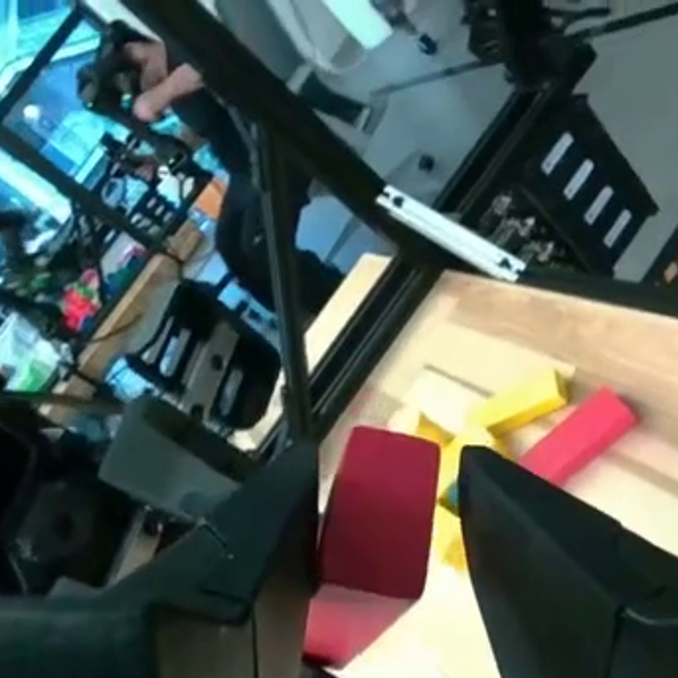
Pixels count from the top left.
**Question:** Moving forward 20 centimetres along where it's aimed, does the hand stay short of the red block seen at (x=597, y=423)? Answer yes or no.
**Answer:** Yes.

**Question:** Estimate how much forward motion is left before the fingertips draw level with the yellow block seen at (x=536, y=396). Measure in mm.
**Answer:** 317 millimetres in the pointing direction.

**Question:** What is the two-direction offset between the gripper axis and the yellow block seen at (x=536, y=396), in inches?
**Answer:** It's 5.1 inches right and 4.7 inches down.

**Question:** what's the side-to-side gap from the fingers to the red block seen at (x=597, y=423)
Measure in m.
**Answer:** Around 0.153 metres right.

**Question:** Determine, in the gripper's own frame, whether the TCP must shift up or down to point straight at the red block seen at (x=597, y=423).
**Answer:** Move the gripper down.

